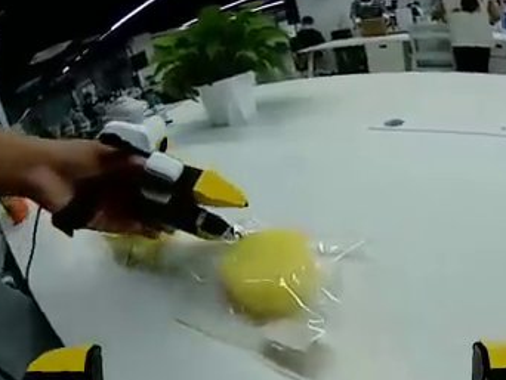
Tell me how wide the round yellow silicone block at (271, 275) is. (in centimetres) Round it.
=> It's about 8 cm across.
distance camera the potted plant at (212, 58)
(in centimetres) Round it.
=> Somewhere near 68 cm.
